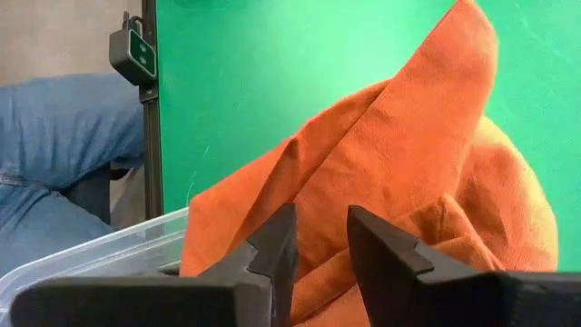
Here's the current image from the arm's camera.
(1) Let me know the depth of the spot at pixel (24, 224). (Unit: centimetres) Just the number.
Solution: 62.8
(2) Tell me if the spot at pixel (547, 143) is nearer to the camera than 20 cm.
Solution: No.
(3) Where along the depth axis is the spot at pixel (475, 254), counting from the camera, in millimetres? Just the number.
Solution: 81
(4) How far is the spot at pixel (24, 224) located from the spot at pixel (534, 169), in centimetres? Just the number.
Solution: 88.9
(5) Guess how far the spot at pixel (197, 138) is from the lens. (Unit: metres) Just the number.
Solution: 0.326
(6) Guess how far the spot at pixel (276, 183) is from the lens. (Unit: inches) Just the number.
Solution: 4.1
